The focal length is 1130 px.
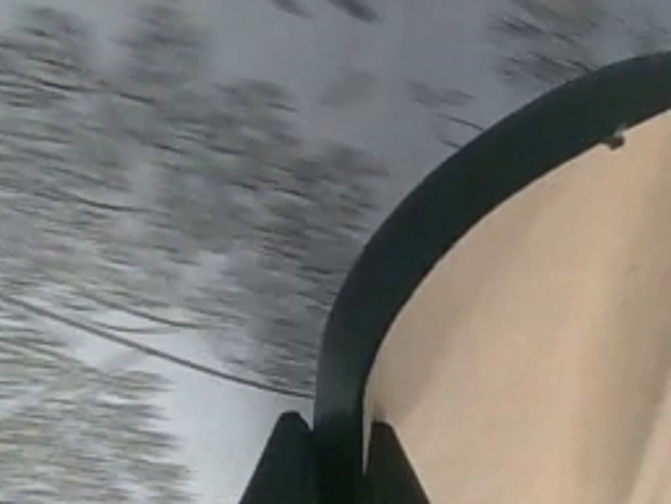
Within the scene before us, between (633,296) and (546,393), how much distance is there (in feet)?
0.054

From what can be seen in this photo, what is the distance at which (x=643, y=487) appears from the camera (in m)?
0.160

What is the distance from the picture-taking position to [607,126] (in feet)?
0.403

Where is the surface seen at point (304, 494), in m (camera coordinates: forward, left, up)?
(0.115, 0.003, -0.025)

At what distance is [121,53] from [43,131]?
16 millimetres

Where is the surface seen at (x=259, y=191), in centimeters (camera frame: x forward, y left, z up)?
(17.3, 1.1, 0.9)

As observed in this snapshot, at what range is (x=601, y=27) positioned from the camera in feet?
0.558

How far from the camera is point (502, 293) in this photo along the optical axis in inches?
5.07

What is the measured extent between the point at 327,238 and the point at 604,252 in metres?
0.058

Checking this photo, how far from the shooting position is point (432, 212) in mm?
125

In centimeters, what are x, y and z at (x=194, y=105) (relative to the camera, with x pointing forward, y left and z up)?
(16.4, 2.0, 2.1)

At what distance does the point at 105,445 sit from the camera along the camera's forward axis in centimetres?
19.1

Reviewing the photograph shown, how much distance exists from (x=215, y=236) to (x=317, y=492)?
64 millimetres

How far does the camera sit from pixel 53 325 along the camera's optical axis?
0.584ft

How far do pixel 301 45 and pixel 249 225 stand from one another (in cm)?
3.0

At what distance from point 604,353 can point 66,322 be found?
0.278ft

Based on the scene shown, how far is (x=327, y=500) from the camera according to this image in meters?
0.112

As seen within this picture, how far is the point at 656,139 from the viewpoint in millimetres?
124
